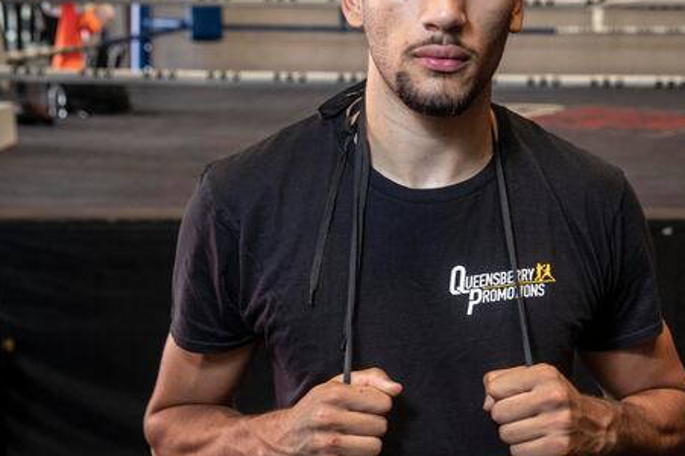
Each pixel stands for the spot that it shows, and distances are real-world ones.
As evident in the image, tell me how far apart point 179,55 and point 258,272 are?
8.92 metres

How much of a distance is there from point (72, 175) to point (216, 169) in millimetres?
2142

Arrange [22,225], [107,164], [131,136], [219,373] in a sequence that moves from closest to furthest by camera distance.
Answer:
[219,373] → [22,225] → [107,164] → [131,136]

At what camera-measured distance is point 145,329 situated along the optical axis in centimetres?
280

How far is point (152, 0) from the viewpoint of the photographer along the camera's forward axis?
131 inches

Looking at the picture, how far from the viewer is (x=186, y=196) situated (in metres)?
2.93

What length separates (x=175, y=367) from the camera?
4.45 ft

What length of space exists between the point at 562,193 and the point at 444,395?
261mm

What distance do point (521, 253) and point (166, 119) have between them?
12.8ft

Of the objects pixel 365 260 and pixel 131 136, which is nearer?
pixel 365 260

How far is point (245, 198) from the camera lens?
1.29 m

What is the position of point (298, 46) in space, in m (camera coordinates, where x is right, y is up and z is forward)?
(-0.36, 1.51, 9.98)

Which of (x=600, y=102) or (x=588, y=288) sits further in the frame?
(x=600, y=102)

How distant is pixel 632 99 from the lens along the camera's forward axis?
5.87 meters

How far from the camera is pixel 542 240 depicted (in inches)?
49.8

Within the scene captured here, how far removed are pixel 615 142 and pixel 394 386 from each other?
3.00 m

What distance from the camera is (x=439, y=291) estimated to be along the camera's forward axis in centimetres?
125

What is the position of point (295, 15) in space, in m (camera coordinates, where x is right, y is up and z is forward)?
(-0.39, 1.79, 10.11)

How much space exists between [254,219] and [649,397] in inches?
19.6

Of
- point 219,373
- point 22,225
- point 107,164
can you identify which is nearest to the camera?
point 219,373

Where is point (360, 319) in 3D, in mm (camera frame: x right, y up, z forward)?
(19, -97, 1252)

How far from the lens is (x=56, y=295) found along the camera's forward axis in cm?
280
